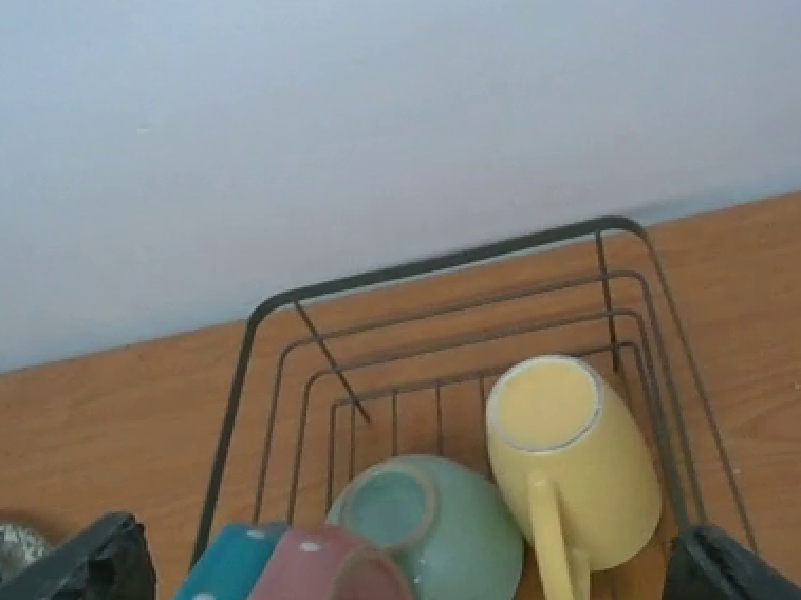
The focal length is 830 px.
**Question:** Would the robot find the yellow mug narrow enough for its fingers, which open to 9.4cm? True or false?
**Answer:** True

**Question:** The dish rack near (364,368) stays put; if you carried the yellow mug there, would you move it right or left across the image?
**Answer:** Left

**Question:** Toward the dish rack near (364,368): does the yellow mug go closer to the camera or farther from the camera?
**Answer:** Farther

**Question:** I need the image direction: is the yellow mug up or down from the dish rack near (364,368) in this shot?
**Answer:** Down

